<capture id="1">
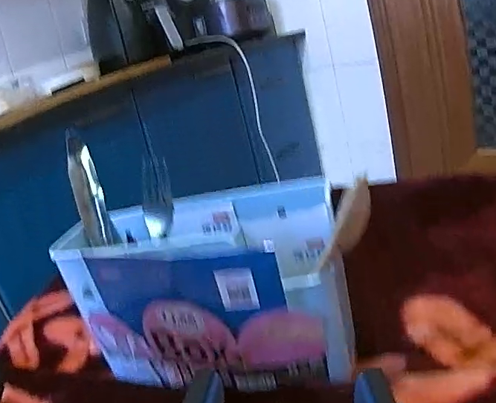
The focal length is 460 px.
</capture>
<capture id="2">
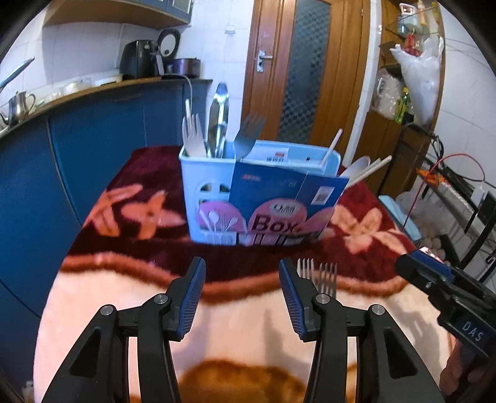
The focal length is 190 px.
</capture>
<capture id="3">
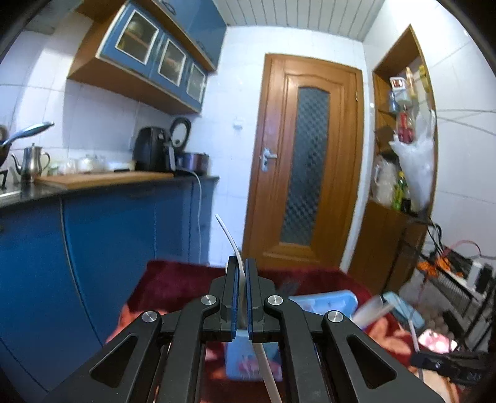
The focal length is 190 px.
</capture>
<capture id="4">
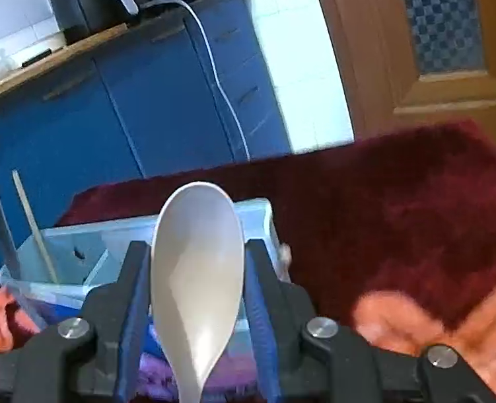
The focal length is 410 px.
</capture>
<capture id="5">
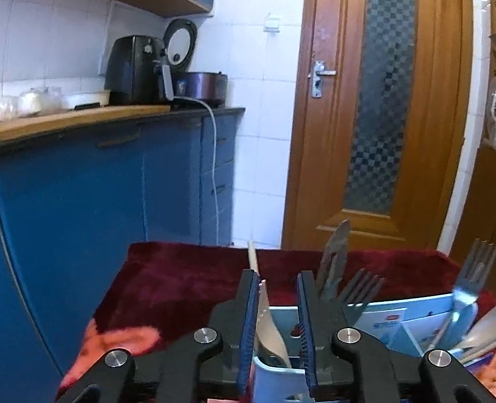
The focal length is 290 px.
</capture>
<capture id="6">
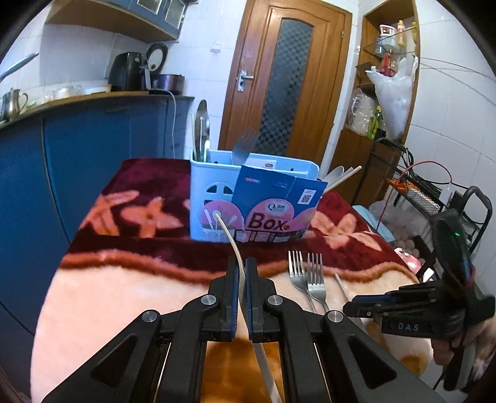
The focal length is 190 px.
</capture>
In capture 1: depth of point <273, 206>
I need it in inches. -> 11.7
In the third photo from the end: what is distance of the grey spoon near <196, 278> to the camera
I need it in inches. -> 5.2
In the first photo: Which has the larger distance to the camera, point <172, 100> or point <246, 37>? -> point <246, 37>
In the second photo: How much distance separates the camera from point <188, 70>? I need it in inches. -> 39.4
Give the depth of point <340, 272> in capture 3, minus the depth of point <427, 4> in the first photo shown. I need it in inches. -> -28.1
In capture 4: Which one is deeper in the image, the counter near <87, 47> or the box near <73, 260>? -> counter
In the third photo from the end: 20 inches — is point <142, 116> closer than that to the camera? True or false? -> false
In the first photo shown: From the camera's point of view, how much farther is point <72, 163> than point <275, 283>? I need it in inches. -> 3.8
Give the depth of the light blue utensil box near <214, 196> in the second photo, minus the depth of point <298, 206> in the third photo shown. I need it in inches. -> -49.2
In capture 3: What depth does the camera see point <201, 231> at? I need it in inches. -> 55.8
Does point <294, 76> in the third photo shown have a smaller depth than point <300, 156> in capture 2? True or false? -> false
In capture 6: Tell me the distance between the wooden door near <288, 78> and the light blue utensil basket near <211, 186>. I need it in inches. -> 55.5
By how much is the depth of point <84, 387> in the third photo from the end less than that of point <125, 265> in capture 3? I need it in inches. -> 22.5
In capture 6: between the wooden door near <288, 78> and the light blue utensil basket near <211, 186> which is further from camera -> wooden door
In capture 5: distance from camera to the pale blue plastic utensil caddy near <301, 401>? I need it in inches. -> 6.1
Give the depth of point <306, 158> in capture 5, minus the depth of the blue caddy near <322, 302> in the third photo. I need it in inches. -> 46.3
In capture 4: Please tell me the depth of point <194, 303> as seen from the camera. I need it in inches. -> 5.0
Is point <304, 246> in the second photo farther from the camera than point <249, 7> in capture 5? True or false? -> false
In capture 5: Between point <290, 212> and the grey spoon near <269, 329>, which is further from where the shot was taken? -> point <290, 212>
